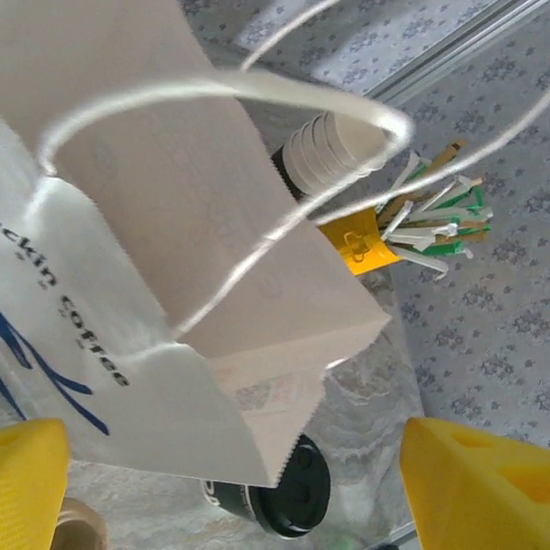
[INFO] the white paper bag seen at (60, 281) depth (from camera): 8 in.
[INFO] the white paper bag horizontal offset from tool tip: Left 3 in.
